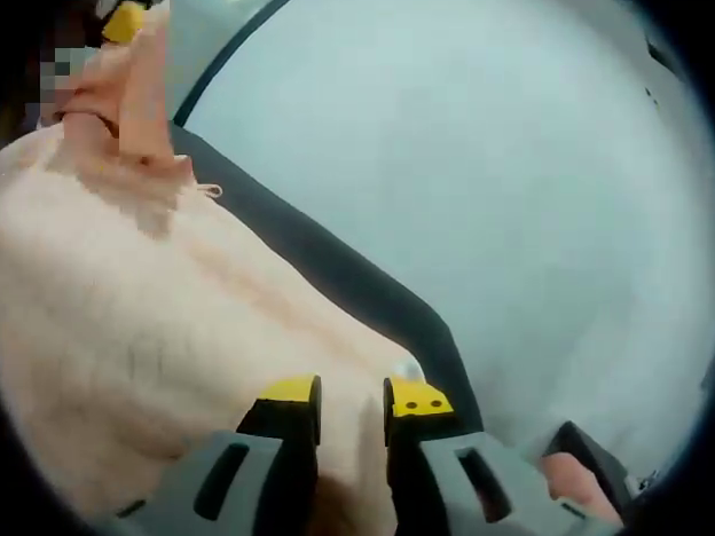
nearest pick (the surface at (250,426), the surface at (285,157))	the surface at (250,426)
the surface at (439,96) depth	50 cm
distance from the surface at (499,154) to the surface at (250,426)	66 cm
straight-line distance the surface at (370,395) to the surface at (490,411)	66 cm
direct distance the surface at (439,96)–the surface at (401,415)	69 cm
the surface at (370,395) vs the surface at (401,415) nearer	the surface at (401,415)
depth of the surface at (490,411)	54 cm
